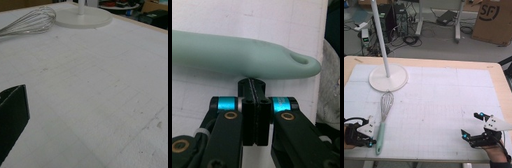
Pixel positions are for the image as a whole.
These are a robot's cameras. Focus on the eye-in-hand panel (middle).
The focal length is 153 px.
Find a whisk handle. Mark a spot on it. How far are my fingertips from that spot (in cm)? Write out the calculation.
Where the fingertips would meet: at (248, 94), depth ≈ 11.4 cm
Whisk handle: at (206, 52), depth ≈ 9.8 cm
Ahead = object depth - fingertip depth = 9.8 - 11.4 = -1.6 cm
Right of the fingertips ≈ -2.8 cm
Down from the fingertips ≈ -2.7 cm
Total distance = √(ahead² + right² + down²) = √((-1.6)² + (-2.8)² + (-2.7)²) = 4.2 cm
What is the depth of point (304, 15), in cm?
11.9
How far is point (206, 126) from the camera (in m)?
0.070
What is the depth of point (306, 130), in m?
0.060
